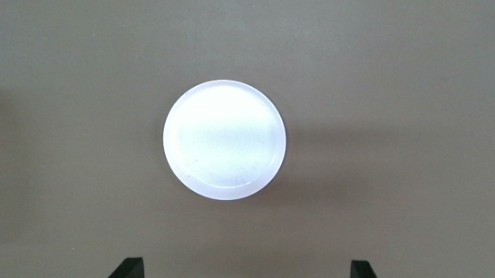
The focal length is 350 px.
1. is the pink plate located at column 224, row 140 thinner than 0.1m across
Nope.
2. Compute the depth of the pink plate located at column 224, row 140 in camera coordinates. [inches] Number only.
21.5
